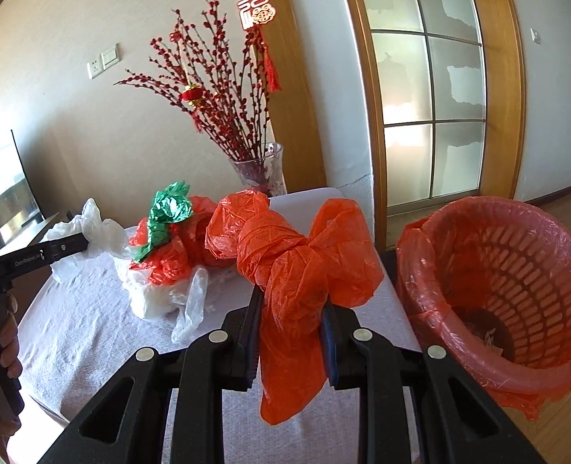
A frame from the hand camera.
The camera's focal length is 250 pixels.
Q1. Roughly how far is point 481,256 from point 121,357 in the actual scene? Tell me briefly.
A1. Point 121,357 lies at a distance from point 481,256 of about 51.9 centimetres.

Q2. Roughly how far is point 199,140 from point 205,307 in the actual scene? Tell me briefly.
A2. Point 205,307 lies at a distance from point 199,140 of about 77.7 centimetres.

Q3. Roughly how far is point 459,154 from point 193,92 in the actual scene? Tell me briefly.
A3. Point 193,92 lies at a distance from point 459,154 of about 155.6 centimetres.

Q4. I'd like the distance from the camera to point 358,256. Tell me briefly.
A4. Point 358,256 appears at a camera distance of 11.8 centimetres.

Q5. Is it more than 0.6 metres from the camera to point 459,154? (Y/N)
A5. Y

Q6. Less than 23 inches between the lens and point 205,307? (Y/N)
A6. Y

